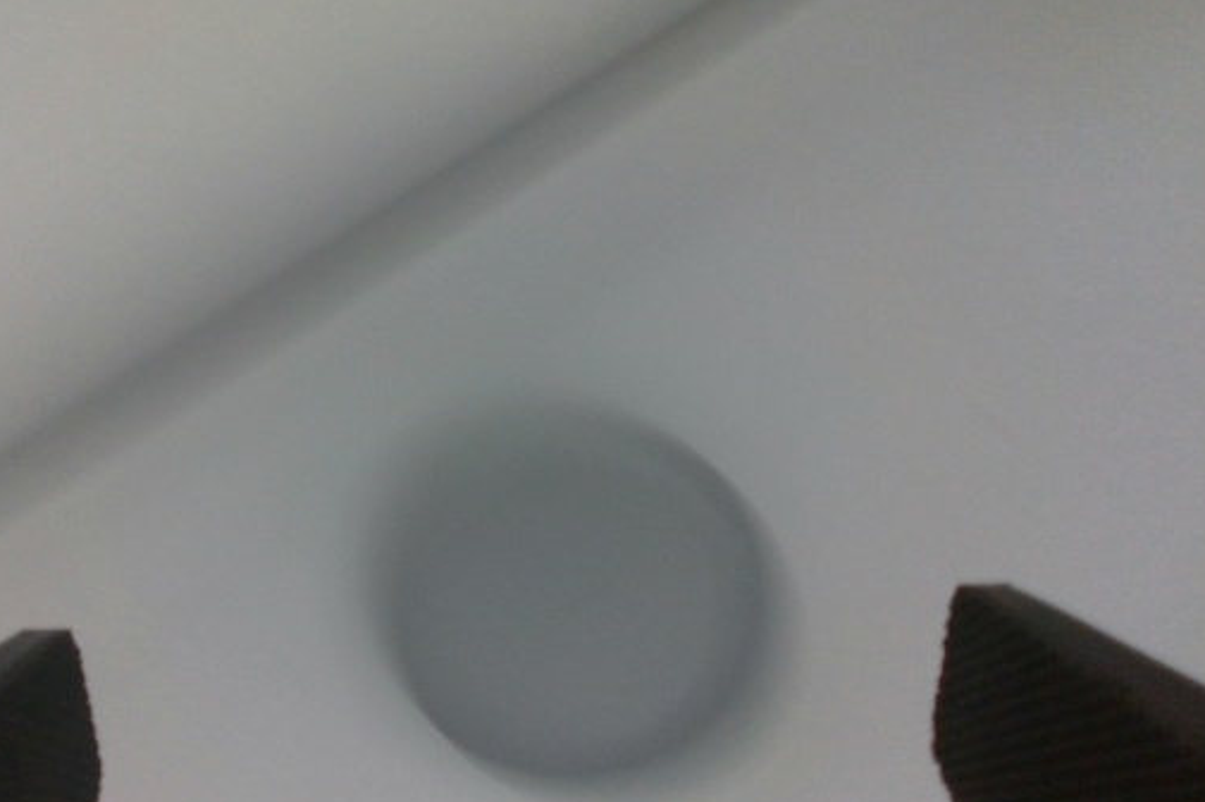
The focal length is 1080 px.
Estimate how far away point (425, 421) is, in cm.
61.1
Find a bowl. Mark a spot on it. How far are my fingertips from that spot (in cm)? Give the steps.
Where the fingertips would meet: at (513, 689), depth: about 11.9 cm
Bowl: at (569, 588), depth: about 53.6 cm
Ahead = object depth - fingertip depth = 53.6 - 11.9 = 41.7 cm
Right of the fingertips: about 4.1 cm
Down from the fingertips: about 5.0 cm
Straight-line distance = sqrt(ahead^2 + right^2 + down^2) = sqrt(41.7^2 + 4.1^2 + 5.0^2) = 42.2 cm
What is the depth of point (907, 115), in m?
0.734
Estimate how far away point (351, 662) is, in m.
0.514
